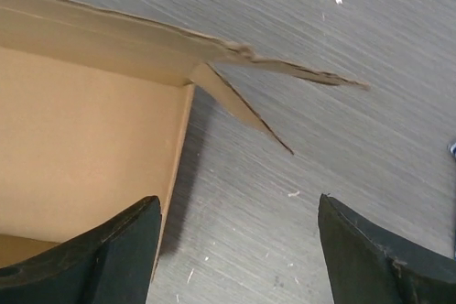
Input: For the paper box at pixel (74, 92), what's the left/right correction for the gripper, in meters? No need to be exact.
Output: left by 0.16m
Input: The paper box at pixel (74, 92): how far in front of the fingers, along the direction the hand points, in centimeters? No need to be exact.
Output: 19cm
